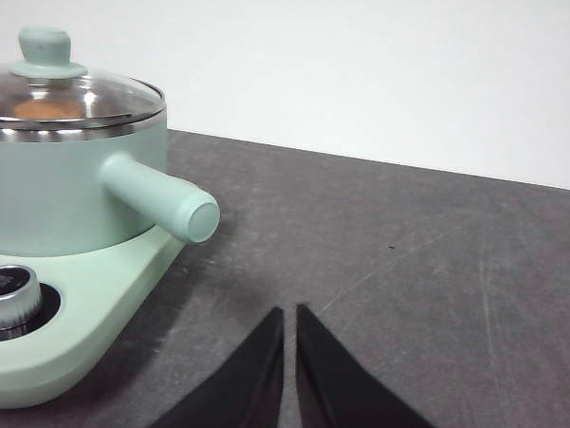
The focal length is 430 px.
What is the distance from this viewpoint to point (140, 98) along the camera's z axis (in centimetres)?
31.2

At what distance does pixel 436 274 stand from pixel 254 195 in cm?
24.3

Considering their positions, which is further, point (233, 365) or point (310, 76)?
point (310, 76)

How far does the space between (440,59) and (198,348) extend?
56.5cm

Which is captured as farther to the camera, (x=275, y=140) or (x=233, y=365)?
(x=275, y=140)

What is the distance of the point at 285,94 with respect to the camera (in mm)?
712

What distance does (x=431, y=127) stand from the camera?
0.70m

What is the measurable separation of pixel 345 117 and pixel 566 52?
1.088 feet

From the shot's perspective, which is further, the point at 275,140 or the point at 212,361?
the point at 275,140

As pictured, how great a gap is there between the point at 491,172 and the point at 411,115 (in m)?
0.17

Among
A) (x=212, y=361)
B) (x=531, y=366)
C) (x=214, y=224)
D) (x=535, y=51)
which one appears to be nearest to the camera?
(x=214, y=224)

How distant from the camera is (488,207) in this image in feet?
2.00

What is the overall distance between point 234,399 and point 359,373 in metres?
0.03

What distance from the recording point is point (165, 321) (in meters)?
0.33

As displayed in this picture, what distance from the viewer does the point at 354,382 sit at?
8.0cm

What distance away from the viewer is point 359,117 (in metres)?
0.71

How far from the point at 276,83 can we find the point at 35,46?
45.9cm

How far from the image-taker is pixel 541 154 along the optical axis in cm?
69.2

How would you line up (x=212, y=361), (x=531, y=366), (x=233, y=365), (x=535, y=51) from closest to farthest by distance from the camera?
(x=233, y=365) → (x=212, y=361) → (x=531, y=366) → (x=535, y=51)

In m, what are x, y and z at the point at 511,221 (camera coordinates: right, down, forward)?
(0.303, 0.010, 0.573)

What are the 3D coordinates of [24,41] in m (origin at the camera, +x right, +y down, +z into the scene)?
(-0.173, -0.115, 0.286)

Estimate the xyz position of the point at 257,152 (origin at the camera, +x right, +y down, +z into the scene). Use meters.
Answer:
(-0.046, -0.103, 0.712)

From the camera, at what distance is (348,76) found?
68.4 cm
